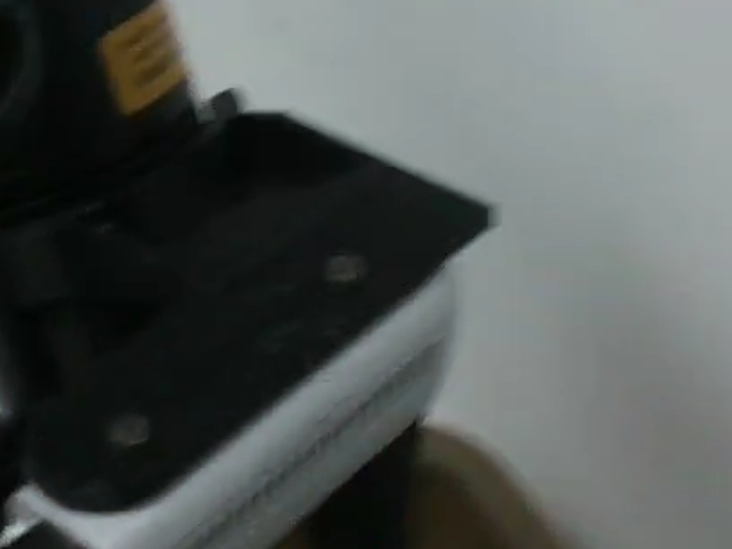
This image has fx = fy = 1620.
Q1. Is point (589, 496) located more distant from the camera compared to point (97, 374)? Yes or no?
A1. yes

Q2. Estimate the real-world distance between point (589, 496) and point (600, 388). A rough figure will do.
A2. 0.04 meters

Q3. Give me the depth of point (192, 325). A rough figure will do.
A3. 0.25 meters

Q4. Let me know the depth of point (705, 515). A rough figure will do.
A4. 0.43 meters

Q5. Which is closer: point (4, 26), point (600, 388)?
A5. point (4, 26)

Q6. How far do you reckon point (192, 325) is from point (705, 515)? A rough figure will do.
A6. 0.21 meters

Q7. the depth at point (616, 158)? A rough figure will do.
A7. 0.42 meters

